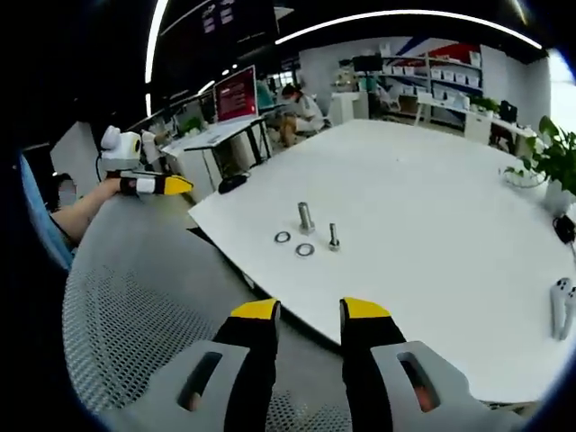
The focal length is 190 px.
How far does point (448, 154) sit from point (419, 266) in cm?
61.3

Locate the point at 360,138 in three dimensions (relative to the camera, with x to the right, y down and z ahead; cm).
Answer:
(28.2, -37.6, 83.2)

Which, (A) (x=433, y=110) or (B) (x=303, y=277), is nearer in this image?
(B) (x=303, y=277)

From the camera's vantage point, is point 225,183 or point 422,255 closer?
point 422,255

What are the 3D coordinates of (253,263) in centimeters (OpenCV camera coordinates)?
(-9.6, 9.3, 36.3)

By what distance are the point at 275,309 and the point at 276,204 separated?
42.6 cm

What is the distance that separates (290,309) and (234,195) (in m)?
0.438

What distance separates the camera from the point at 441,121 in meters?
3.062

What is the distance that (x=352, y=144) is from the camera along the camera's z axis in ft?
2.526

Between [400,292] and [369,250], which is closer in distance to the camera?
[400,292]

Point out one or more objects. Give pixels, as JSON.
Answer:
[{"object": "mesh chair", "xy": [135, 334]}]

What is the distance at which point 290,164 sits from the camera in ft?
2.330

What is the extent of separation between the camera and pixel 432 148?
2.101 feet

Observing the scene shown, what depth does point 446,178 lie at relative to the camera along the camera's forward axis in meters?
0.460

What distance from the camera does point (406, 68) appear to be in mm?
3088

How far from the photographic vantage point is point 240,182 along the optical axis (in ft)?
2.133

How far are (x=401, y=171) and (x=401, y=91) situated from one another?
4797 millimetres

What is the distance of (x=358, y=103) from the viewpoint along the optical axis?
10.758 feet
